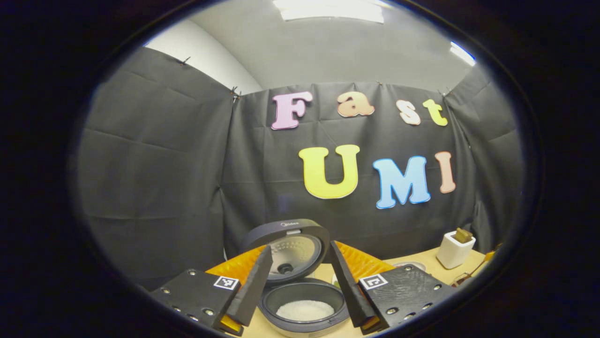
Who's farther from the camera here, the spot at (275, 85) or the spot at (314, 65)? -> spot at (275, 85)
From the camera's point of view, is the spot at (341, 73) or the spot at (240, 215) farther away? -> spot at (341, 73)
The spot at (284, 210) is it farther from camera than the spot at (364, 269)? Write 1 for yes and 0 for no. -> 1
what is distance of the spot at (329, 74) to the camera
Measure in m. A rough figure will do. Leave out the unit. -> 2.2
